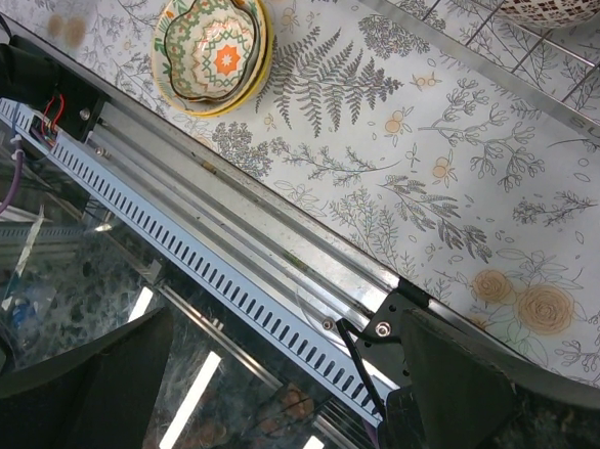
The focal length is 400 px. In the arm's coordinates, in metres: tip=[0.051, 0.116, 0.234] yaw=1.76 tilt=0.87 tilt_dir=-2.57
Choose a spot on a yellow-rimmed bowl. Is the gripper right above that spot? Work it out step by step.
Yellow-rimmed bowl: pixel (171, 9)
Going straight down, the gripper lands at: (391, 237)
Gap right in the picture: about -0.195 m
Gap up in the picture: about 0.211 m
Picture right, in the arm's axes = (cos(yaw), sin(yaw)) = (cos(1.76), sin(1.76)) = (-0.188, 0.982)
Picture up, in the arm's axes = (-sin(yaw), cos(yaw)) = (-0.982, -0.188)
Move = gap right * picture right + gap up * picture up = -0.195 * (-0.188, 0.982) + 0.211 * (-0.982, -0.188) = (-0.171, -0.231) m
New position = tip + move = (0.051, 0.116) + (-0.171, -0.231) = (-0.120, -0.115) m
Distance to move = sqrt((-0.171)^2 + (-0.231)^2) = 0.287 m
Lined up (within 0.02 m)? 0.287 >= 0.02, so no
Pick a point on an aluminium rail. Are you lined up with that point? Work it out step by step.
Aluminium rail: pixel (262, 254)
Going straight down, the gripper lands at: (391, 237)
Gap right in the picture: about -0.129 m
Gap up in the picture: about -0.022 m
Picture right, in the arm's axes = (cos(yaw), sin(yaw)) = (cos(1.76), sin(1.76)) = (-0.188, 0.982)
Picture up, in the arm's axes = (-sin(yaw), cos(yaw)) = (-0.982, -0.188)
Move = gap right * picture right + gap up * picture up = -0.129 * (-0.188, 0.982) + (-0.022) * (-0.982, -0.188) = (0.046, -0.123) m
New position = tip + move = (0.051, 0.116) + (0.046, -0.123) = (0.097, -0.007) m
Distance to move = sqrt(0.046^2 + (-0.123)^2) = 0.131 m
Lined up (within 0.02 m)? 0.131 >= 0.02, so no
